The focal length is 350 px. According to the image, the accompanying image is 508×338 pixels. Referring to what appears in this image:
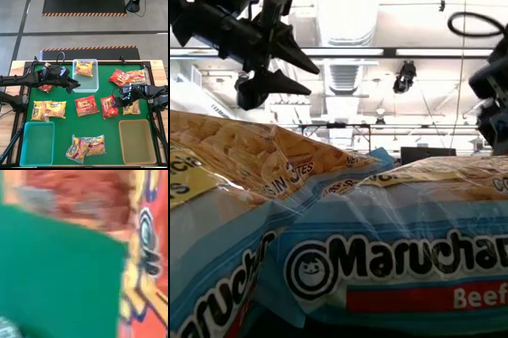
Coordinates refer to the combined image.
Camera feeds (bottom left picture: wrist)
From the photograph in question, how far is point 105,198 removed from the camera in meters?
0.209

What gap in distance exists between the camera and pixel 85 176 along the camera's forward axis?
210mm

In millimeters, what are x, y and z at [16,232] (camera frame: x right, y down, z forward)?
(-64, -20, 375)

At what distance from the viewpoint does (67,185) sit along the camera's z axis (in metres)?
0.224

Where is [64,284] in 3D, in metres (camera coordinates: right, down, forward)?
(-0.015, 0.026, 0.304)

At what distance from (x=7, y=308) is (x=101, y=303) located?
0.663 ft

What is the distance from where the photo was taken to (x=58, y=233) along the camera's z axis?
30.2 cm

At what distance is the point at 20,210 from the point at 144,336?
263 millimetres

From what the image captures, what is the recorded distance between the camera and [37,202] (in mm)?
251

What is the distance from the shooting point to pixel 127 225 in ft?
0.698

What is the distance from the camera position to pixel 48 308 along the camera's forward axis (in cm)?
33.8

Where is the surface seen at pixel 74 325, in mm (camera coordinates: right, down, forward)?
(-8, 61, 301)

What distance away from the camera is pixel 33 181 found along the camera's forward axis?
24.5 centimetres

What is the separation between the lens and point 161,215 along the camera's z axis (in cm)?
8.8
